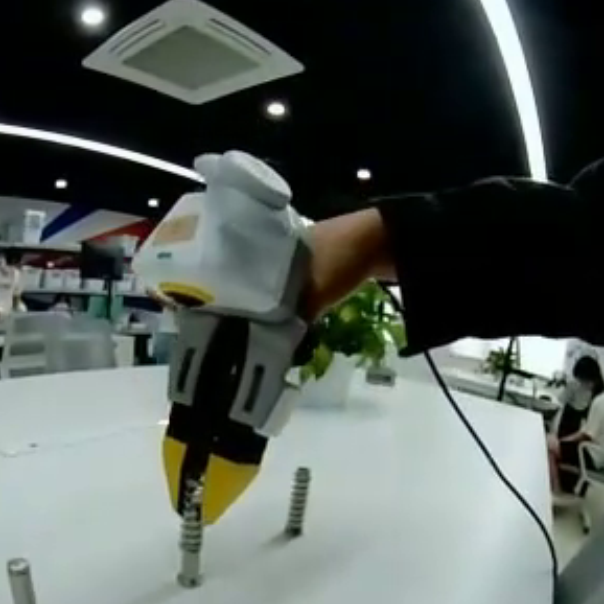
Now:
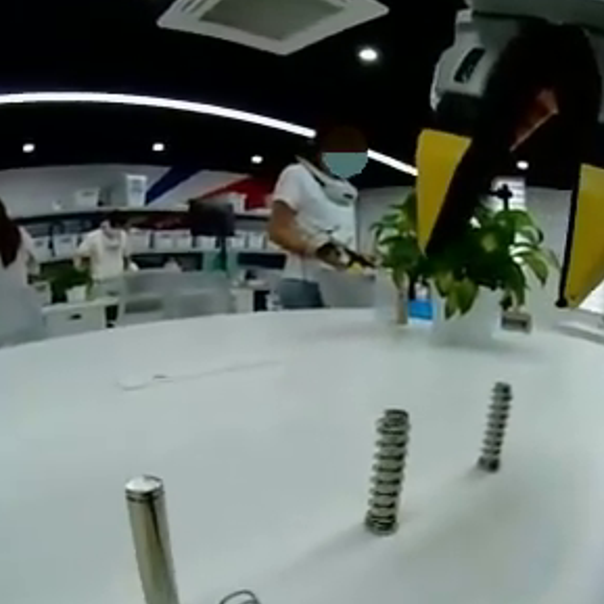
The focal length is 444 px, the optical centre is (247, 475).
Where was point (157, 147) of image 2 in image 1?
[60, 184]
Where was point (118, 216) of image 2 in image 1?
[13, 252]
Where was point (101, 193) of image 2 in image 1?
[0, 227]
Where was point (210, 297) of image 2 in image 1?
[91, 344]
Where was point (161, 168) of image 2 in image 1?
[61, 205]
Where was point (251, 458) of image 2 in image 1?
[101, 528]
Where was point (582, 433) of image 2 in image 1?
[398, 495]
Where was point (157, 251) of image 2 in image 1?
[47, 290]
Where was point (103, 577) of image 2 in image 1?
out of view
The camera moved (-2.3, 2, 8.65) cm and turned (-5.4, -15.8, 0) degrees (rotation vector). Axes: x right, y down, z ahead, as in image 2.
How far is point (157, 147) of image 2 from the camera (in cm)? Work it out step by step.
Same point in image 1: (60, 184)
Lens distortion: too large to triangulate
Estimated depth ≈ 440.1 cm
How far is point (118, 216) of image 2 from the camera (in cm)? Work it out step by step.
Same point in image 1: (13, 252)
Lens distortion: too large to triangulate
Estimated depth ≈ 449.9 cm
